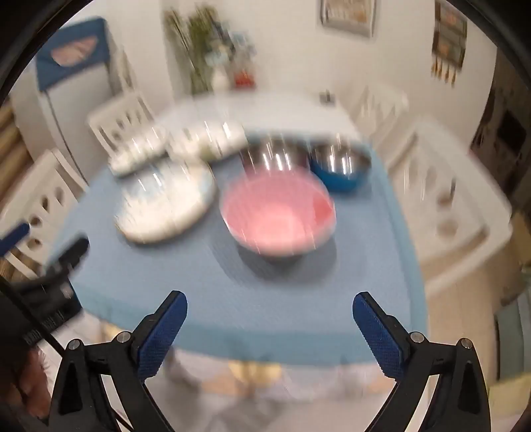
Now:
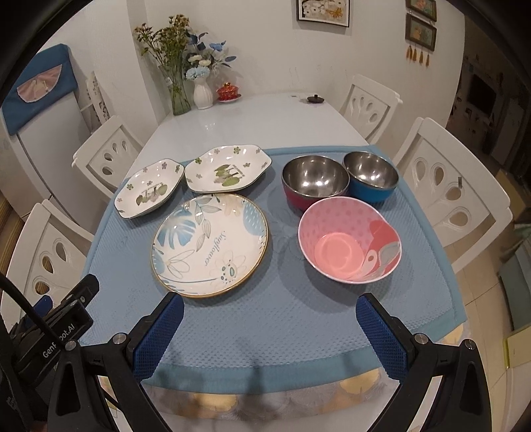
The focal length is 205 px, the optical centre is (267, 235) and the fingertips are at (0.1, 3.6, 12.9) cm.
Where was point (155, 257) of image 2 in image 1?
[122, 206]
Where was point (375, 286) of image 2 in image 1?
[310, 270]
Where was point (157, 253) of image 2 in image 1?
[125, 204]
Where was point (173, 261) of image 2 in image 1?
[134, 212]
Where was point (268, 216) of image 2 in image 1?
[225, 188]
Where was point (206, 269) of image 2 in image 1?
[154, 222]
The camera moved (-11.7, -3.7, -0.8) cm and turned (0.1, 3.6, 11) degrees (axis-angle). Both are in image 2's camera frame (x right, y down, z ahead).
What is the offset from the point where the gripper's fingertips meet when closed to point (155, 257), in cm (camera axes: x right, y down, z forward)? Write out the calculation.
Match in image 1: (122, 206)
Lens distortion: too large to triangulate
Depth by eye ~ 29.7 cm
Right of the camera ~ -18.3 cm
Down from the camera ~ 3.6 cm
From the fingertips = (right, down, depth) - fingertips = (-18.3, 3.6, 29.7) - (0.1, 3.6, 12.9) = (-18.4, 0.0, 16.8) cm
Between the fingers? no
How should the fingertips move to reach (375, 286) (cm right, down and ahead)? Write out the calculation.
Match in image 1: (310, 270)
Lens distortion: too large to triangulate
Depth by eye ~ 27.2 cm
Right of the camera ~ 16.4 cm
Down from the camera ~ 7.7 cm
From the fingertips = (right, down, depth) - fingertips = (16.4, 7.7, 27.2) - (0.1, 3.6, 12.9) = (16.3, 4.1, 14.3) cm
Between the fingers? no
